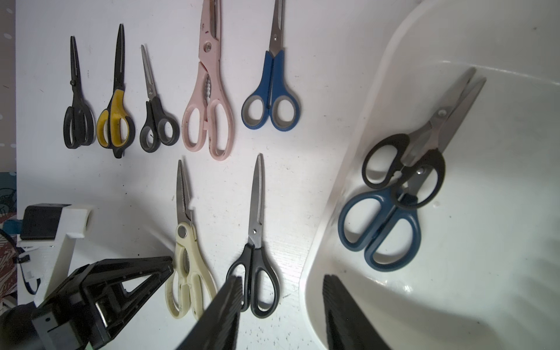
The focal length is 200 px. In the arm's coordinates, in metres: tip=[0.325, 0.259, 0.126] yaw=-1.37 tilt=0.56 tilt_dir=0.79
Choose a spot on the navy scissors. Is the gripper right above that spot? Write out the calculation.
Navy scissors: pixel (271, 92)
Spot straight below the gripper: (317, 225)
Error right in the image: about -0.049 m
Error up in the image: about 0.131 m
Image right, in the arm's axes = (cos(yaw), sin(yaw)) = (cos(-1.37), sin(-1.37)) = (0.199, -0.980)
Image up, in the arm's axes = (-sin(yaw), cos(yaw)) = (0.980, 0.199)
Move = error right * image right + error up * image up = -0.049 * (0.199, -0.980) + 0.131 * (0.980, 0.199) = (0.119, 0.074) m
New position = tip + move = (0.325, 0.259) + (0.119, 0.074) = (0.444, 0.333) m
Length of the move = sqrt(0.119^2 + 0.074^2) = 0.140 m
Lined up (within 0.02 m)? 0.140 >= 0.02, so no
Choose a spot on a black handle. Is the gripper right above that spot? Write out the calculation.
Black handle: pixel (399, 140)
Spot straight below the gripper: (317, 225)
Error right in the image: about 0.072 m
Error up in the image: about 0.077 m
Image right, in the arm's axes = (cos(yaw), sin(yaw)) = (cos(-1.37), sin(-1.37)) = (0.199, -0.980)
Image up, in the arm's axes = (-sin(yaw), cos(yaw)) = (0.980, 0.199)
Move = error right * image right + error up * image up = 0.072 * (0.199, -0.980) + 0.077 * (0.980, 0.199) = (0.090, -0.055) m
New position = tip + move = (0.325, 0.259) + (0.090, -0.055) = (0.415, 0.204) m
Length of the move = sqrt(0.090^2 + (-0.055)^2) = 0.105 m
Lined up (within 0.02 m)? 0.105 >= 0.02, so no
